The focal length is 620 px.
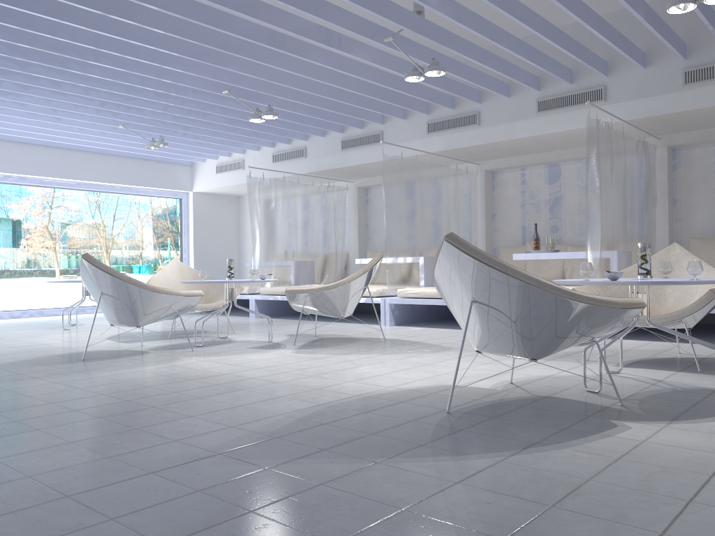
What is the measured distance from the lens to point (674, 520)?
4.81 ft

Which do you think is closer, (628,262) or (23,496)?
(23,496)

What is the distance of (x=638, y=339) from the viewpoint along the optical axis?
5.07m

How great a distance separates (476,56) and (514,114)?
53.2 inches

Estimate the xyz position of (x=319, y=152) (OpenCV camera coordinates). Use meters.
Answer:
(-0.53, -1.62, 8.65)

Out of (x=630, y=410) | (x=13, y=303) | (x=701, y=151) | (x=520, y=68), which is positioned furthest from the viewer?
(x=13, y=303)

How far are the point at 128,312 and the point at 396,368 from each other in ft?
6.74

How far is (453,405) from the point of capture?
2.74m

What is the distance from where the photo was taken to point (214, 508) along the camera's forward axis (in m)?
1.58

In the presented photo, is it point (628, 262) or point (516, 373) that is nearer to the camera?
point (516, 373)

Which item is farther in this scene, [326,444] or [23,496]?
[326,444]

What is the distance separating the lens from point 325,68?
608cm

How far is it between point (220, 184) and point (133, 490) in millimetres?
8804

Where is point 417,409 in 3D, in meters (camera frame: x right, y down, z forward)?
(0.26, 0.61, 2.67)

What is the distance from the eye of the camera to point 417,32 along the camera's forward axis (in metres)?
4.86

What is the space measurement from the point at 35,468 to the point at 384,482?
43.2 inches

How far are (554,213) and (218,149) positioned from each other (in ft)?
16.3

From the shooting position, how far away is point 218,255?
11.1m

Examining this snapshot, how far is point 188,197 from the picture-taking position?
10.8 meters

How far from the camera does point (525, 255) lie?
6400mm

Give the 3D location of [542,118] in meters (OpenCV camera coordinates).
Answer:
(1.94, -1.57, 6.50)

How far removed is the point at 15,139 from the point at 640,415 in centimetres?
871

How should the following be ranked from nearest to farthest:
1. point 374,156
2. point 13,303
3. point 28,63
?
point 28,63, point 374,156, point 13,303
